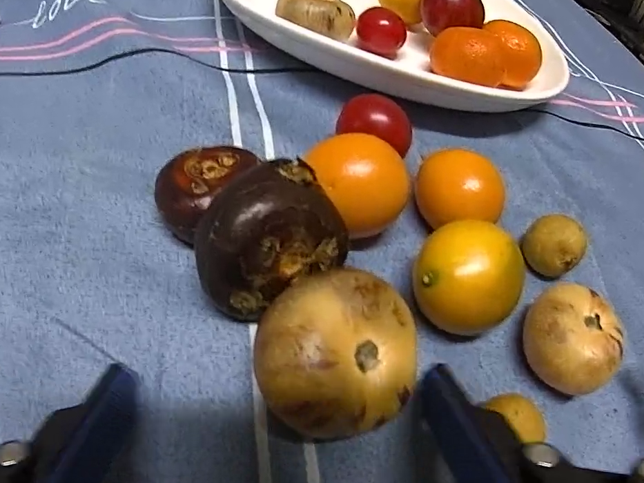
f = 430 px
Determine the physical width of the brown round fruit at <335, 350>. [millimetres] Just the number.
41
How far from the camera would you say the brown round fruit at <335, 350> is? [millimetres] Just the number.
95
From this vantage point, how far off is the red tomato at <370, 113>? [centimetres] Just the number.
16.0
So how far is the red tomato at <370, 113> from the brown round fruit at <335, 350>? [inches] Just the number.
4.1
